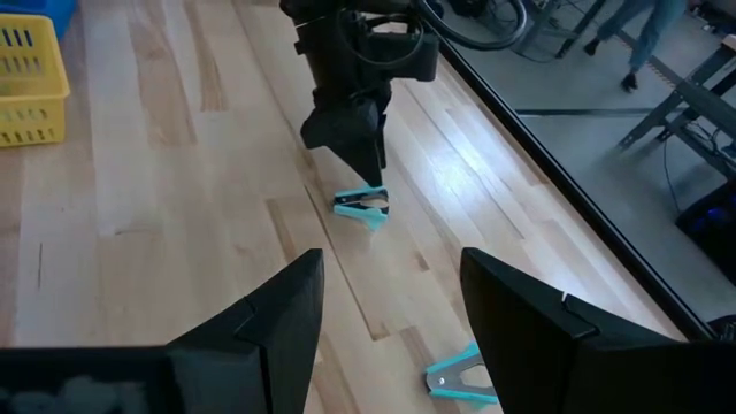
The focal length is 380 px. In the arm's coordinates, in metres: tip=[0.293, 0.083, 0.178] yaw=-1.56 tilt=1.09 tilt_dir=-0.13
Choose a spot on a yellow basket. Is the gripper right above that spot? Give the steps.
Yellow basket: at (35, 84)
Going straight down, the gripper lands: below the picture
Error right in the picture ≈ -0.284 m
Error up in the picture ≈ 0.253 m
Picture right, in the arm's axes = (cos(yaw), sin(yaw)) = (cos(-1.56), sin(-1.56)) = (0.011, -1.000)
Picture up, in the arm's axes = (-sin(yaw), cos(yaw)) = (1.000, 0.011)
Move = error right × picture right + error up × picture up = -0.284 × (0.011, -1.000) + 0.253 × (1.000, 0.011) = (0.250, 0.287) m
Goal = tip + move = (0.293, 0.083) + (0.250, 0.287) = (0.543, 0.370) m
Distance to move = √(0.250² + 0.287²) = 0.381 m
Lined up (within 0.02 m)? 0.381 ≥ 0.02, so no
